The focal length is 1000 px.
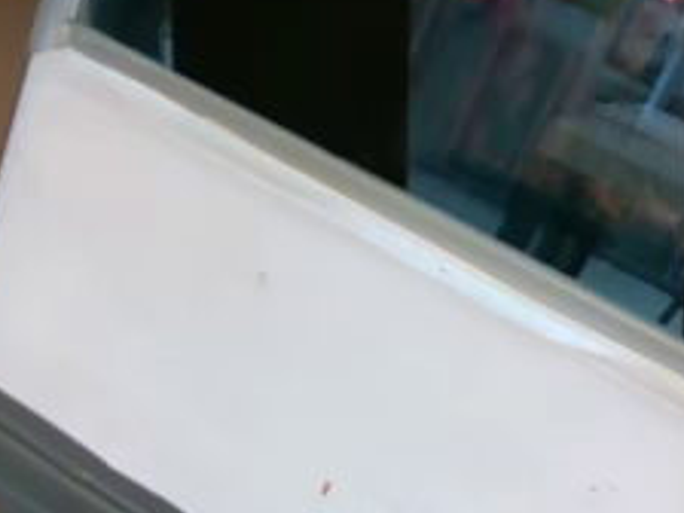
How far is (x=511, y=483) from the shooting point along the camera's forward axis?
0.658m

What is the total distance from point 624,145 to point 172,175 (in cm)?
31.9

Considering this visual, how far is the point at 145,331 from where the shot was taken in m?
0.761

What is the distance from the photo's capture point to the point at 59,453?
0.448 m

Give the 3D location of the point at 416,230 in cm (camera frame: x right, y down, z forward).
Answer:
(5.1, -1.7, 66.8)

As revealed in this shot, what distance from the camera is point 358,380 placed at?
0.693 m

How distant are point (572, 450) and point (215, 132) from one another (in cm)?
32.8

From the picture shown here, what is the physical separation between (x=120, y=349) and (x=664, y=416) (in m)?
0.406

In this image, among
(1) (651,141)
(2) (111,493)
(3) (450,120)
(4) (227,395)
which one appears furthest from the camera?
(4) (227,395)

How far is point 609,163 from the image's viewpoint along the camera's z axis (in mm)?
643

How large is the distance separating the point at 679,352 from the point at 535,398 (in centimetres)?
9.4

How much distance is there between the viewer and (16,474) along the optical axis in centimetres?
45.1

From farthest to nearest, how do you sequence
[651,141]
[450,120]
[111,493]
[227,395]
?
[227,395] → [450,120] → [651,141] → [111,493]

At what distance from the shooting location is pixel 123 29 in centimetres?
77.0

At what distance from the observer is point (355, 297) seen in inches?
26.93

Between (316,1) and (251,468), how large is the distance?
34.4 cm

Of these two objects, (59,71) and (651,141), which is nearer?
(651,141)

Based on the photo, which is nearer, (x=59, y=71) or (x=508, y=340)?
(x=508, y=340)

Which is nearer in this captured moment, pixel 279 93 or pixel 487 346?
pixel 487 346

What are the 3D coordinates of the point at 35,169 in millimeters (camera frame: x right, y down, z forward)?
(-239, -68, 779)

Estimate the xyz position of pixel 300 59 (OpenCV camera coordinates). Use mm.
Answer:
(-29, -142, 718)

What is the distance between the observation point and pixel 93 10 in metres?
0.769

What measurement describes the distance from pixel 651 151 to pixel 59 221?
0.444 m
